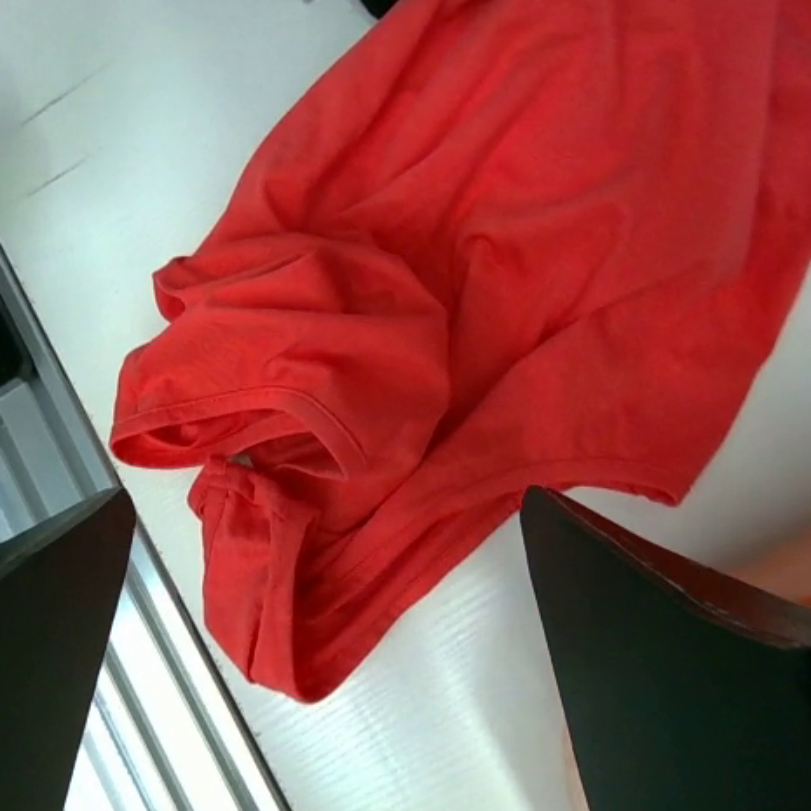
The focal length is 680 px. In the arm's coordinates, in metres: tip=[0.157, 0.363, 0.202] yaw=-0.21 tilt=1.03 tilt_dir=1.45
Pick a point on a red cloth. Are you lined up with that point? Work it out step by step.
Red cloth: at (504, 265)
Spot straight below the gripper: (383, 515)
Offset right in the image ≈ 0.056 m
Offset up in the image ≈ 0.109 m
Image right, in the arm's axes = (cos(yaw), sin(yaw)) = (cos(-0.21), sin(-0.21)) = (0.978, -0.208)
Image up, in the arm's axes = (-sin(yaw), cos(yaw)) = (0.208, 0.978)
Move = offset right × image right + offset up × image up = 0.056 × (0.978, -0.208) + 0.109 × (0.208, 0.978) = (0.077, 0.095) m
Goal = tip + move = (0.157, 0.363) + (0.077, 0.095) = (0.234, 0.458) m
Distance to move = √(0.077² + 0.095²) = 0.122 m
Lined up (within 0.02 m)? 0.122 ≥ 0.02, so no
